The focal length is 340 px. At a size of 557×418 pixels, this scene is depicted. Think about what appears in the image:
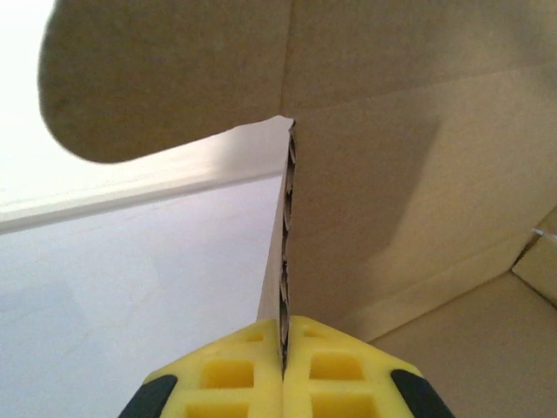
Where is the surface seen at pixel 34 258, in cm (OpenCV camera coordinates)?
(-26.6, 5.4, 36.8)

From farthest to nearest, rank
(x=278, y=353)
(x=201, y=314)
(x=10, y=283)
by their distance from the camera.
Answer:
(x=10, y=283) > (x=201, y=314) > (x=278, y=353)

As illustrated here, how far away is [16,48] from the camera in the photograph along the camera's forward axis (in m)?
0.345

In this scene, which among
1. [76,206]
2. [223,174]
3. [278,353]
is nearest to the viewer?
[278,353]

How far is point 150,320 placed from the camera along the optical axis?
303 mm

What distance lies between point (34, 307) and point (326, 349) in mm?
344

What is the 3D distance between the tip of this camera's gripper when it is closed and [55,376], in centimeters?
25.9

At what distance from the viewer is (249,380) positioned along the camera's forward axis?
70 mm

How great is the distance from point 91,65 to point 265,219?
37.7 cm

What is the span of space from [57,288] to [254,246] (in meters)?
0.200

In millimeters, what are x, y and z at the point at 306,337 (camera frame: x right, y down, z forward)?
(6, 30, 79)

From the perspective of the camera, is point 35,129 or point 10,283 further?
point 35,129

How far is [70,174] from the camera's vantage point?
0.429 metres

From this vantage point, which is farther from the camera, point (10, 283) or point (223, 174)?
point (223, 174)

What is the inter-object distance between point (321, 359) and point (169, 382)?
3.0 cm

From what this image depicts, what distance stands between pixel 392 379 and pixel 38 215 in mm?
497

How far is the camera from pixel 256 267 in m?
0.356

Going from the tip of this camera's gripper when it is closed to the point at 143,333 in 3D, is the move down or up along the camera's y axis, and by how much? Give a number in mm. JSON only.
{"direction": "down", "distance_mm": 72}

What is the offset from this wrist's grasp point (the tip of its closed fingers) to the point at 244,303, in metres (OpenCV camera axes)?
(-0.034, 0.054, 0.226)

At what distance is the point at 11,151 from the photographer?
0.390 metres

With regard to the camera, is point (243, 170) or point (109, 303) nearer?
point (109, 303)

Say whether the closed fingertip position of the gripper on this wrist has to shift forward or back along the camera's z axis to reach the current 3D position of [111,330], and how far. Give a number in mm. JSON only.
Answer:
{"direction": "forward", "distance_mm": 200}

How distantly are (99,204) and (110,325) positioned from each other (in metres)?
0.213

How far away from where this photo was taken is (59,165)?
1.370 ft

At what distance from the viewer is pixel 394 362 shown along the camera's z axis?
0.218 feet

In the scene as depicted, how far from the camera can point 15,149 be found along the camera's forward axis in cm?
39.1

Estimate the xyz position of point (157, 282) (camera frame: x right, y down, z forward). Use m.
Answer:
(-0.122, 0.074, 0.340)
